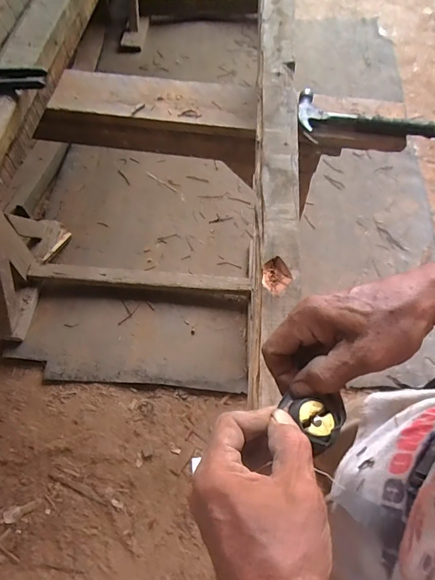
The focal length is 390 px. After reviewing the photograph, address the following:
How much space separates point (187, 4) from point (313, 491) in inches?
94.31

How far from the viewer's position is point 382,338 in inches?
10.32

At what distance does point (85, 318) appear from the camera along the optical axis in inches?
49.74

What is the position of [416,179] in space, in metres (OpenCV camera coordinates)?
(0.843, -0.468, 1.634)

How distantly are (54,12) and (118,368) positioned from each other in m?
0.899

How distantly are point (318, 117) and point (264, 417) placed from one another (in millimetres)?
575

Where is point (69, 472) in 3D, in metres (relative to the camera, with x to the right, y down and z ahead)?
(-0.422, 0.520, 1.099)

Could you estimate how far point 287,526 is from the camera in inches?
8.30

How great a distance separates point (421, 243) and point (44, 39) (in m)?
1.359

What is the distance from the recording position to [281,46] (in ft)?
1.976

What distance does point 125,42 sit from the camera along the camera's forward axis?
1.811m

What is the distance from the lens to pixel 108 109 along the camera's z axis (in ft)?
2.249

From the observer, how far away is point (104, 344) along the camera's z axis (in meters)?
1.229

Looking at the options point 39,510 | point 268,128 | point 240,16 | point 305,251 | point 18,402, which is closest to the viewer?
point 268,128

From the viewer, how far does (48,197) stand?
148.9cm

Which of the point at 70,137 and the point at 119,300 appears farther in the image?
the point at 119,300

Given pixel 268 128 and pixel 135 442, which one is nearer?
pixel 268 128

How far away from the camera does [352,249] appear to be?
1.442 m

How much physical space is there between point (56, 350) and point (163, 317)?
345mm

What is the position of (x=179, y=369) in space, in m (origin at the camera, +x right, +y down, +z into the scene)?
(-0.120, 0.252, 1.224)

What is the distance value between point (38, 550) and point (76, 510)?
124 mm

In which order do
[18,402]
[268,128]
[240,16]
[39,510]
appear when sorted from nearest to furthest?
[268,128]
[39,510]
[18,402]
[240,16]

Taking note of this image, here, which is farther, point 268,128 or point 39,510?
point 39,510
